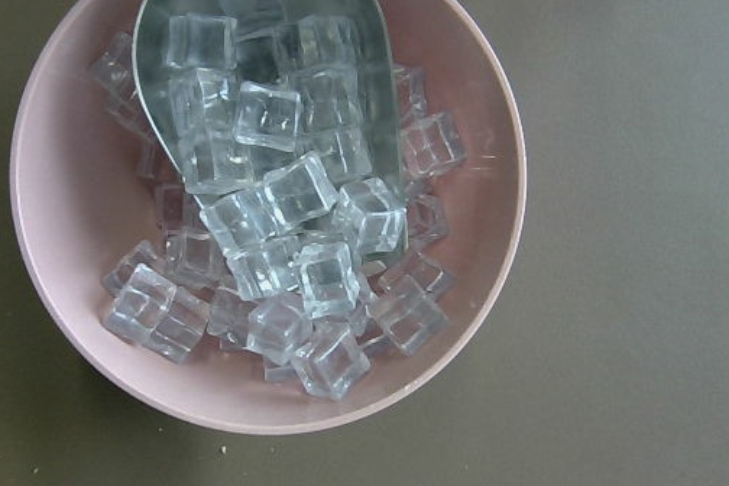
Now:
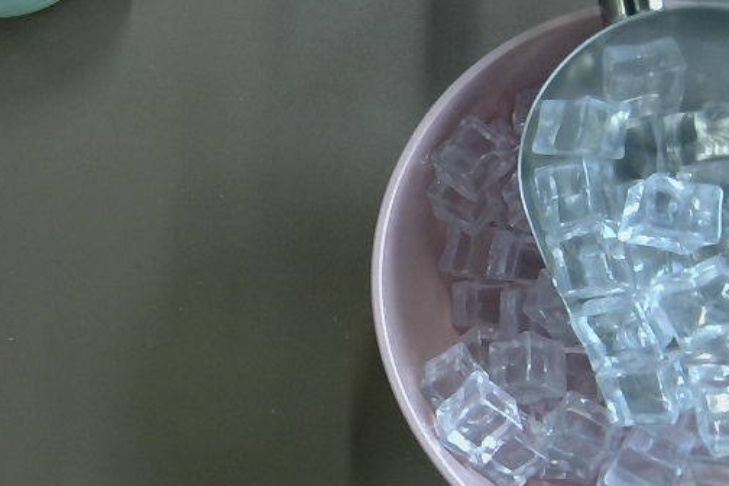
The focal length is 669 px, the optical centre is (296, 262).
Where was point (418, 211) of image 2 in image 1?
[94, 124]
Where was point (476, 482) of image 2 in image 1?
[134, 356]
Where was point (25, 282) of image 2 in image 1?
out of view
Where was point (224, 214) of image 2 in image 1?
out of view
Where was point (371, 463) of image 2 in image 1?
hidden
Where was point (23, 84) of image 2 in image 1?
out of view
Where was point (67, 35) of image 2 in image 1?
out of view
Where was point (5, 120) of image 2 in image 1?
out of view
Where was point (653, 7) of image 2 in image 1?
out of view
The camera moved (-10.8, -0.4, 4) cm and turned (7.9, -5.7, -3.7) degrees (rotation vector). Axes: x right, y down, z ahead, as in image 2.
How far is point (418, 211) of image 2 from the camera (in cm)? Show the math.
Same point in image 1: (94, 124)
Lens distortion: small
With the camera's turn undone = (94, 124) rotated by (-7.9, 5.7, 3.7) degrees = (174, 210)
Disparity in x = 174 − 418 = -244 px
Pixels from centre = 174 − 296 = -122 px
Depth = (focal length × move right − pixels from centre × move ahead) / disparity = (669 × (-10.8) − (-122) × 4) / (-244) = (-7225.2 − (-488)) / (-244) = -6737.2 / (-244) = 27.6 cm
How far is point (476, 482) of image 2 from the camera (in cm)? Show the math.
Same point in image 1: (134, 356)
Lens distortion: small
With the camera's turn undone = (134, 356) rotated by (-7.9, 5.7, 3.7) degrees = (191, 441)
Disparity in x = 191 − 476 = -285 px
Pixels from centre = 191 − 296 = -105 px
Depth = (focal length × move right − pixels from centre × move ahead) / disparity = (669 × (-10.8) − (-105) × 4) / (-285) = (-7225.2 − (-420)) / (-285) = -6805.2 / (-285) = 23.9 cm
